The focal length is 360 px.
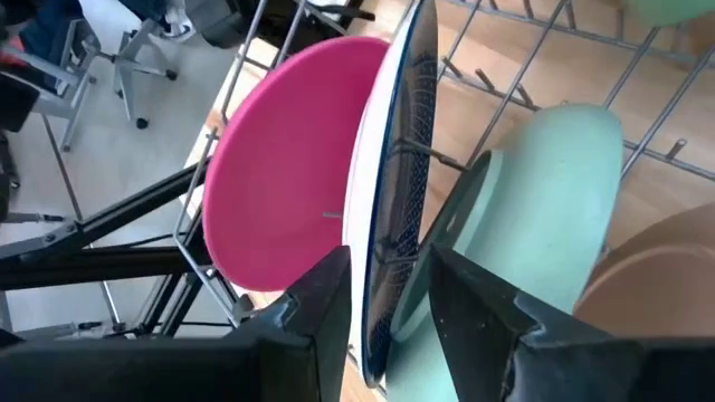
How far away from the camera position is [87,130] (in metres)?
2.87

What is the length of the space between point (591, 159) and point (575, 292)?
0.05m

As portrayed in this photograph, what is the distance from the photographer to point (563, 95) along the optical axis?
0.30 meters

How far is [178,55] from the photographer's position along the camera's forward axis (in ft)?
6.83

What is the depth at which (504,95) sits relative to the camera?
0.33 meters

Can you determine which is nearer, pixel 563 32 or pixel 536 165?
pixel 536 165

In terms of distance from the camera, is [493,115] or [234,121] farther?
[493,115]

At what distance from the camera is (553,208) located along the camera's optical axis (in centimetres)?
12.4

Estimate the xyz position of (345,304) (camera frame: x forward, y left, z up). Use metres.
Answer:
(0.086, 0.002, -0.025)

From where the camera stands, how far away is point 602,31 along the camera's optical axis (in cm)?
28.7

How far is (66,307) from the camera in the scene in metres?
2.77

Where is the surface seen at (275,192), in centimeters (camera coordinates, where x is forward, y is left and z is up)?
(22.7, 5.0, 0.5)

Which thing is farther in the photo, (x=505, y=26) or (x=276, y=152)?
(x=505, y=26)

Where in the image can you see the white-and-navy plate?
(390, 145)

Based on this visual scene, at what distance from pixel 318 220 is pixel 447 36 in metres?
0.24

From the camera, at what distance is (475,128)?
342 mm

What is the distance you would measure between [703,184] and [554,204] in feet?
0.70

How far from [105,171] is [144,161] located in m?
0.61
